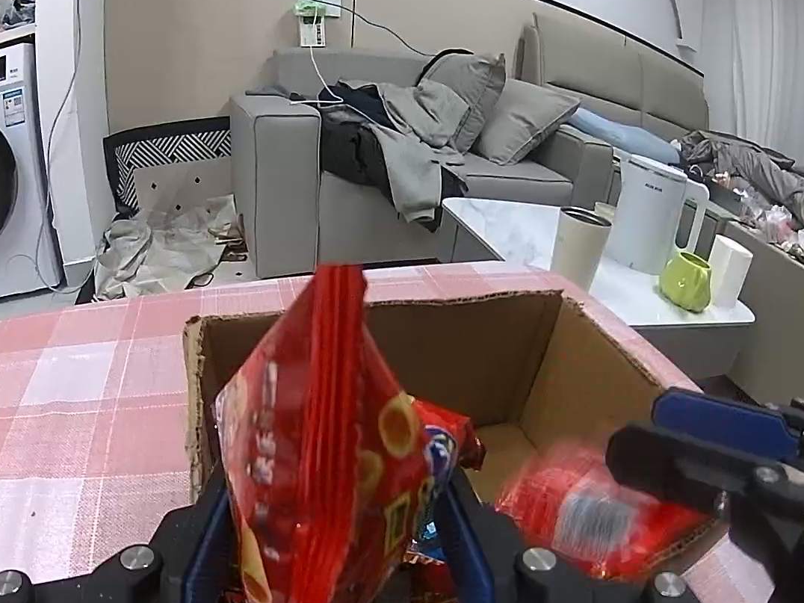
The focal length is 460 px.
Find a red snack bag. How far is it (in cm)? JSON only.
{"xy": [320, 433], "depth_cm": 7.2}
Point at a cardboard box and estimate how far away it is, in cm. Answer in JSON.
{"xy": [527, 365], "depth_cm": 28.4}
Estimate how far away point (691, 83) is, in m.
2.219
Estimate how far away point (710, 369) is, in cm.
83.3
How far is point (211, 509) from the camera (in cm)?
9.2
